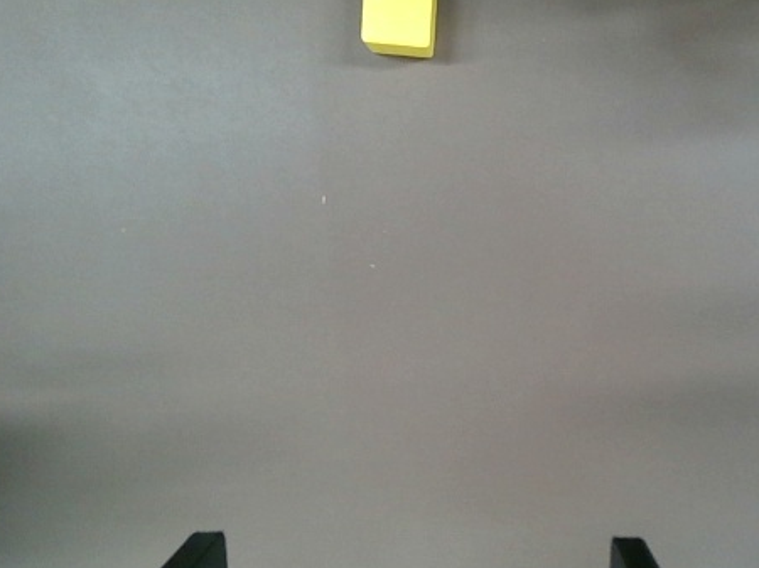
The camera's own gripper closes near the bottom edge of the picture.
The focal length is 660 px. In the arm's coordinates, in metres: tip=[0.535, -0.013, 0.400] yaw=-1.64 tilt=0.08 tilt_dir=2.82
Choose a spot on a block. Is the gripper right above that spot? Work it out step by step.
Block: at (397, 12)
Going straight down, the gripper lands at: (460, 295)
Gap right in the picture ~ -0.039 m
Gap up in the picture ~ 0.214 m
Picture right, in the arm's axes = (cos(yaw), sin(yaw)) = (cos(-1.64), sin(-1.64)) = (-0.069, -0.998)
Picture up, in the arm's axes = (-sin(yaw), cos(yaw)) = (0.998, -0.069)
Move = gap right * picture right + gap up * picture up = -0.039 * (-0.069, -0.998) + 0.214 * (0.998, -0.069) = (0.216, 0.024) m
Target = tip + move = (0.535, -0.013) + (0.216, 0.024) = (0.751, 0.011) m
Distance to move = sqrt(0.216**2 + 0.024**2) = 0.217 m
Lined up (within 0.02 m)? 0.217 >= 0.02, so no
